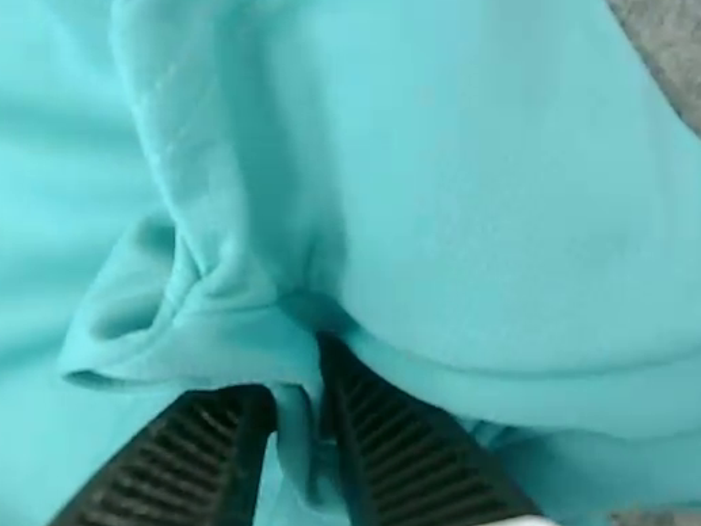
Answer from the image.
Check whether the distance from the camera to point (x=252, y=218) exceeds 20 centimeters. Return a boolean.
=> False
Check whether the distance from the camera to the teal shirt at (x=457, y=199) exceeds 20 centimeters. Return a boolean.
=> False
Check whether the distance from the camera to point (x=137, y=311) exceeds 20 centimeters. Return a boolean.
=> False
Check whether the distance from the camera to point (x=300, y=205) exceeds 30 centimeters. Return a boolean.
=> False
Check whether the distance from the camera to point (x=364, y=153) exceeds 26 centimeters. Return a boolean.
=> False
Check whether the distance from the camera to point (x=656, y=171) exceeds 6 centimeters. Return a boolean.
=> True
